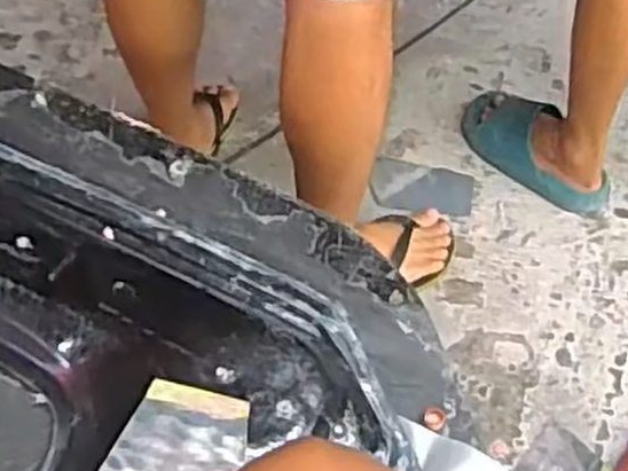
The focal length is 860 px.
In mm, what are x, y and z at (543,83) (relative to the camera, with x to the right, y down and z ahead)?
(381, -253, 1405)

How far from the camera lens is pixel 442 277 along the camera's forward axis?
3.830 ft

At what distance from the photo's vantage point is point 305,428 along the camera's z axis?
727 mm

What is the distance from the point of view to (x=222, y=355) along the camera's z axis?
74.3 cm

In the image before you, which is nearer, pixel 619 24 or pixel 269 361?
pixel 269 361

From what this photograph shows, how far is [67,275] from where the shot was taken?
757mm

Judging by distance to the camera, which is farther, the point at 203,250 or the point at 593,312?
the point at 593,312

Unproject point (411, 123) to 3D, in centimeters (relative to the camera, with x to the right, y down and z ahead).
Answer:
(15.7, -17.9, 137.2)

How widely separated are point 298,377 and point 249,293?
0.095 m

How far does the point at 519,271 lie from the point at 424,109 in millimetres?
347

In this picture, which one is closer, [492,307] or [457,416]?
[457,416]

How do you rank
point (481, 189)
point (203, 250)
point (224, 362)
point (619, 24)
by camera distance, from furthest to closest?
point (481, 189), point (619, 24), point (203, 250), point (224, 362)

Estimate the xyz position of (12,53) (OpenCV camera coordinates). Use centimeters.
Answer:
(-50.3, -30.6, 151.7)

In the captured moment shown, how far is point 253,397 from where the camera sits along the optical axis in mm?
728

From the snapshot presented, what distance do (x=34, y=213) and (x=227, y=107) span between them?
0.628 m

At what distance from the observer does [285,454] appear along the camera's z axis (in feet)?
2.031

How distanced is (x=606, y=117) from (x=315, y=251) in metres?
0.493

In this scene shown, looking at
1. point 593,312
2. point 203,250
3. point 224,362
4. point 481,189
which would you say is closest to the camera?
point 224,362

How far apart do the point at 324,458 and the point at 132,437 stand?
6.55 inches

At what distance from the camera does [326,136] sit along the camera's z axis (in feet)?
2.913

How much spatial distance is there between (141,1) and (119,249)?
301mm

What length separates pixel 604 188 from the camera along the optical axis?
4.070ft

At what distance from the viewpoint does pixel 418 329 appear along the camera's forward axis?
80.1 cm
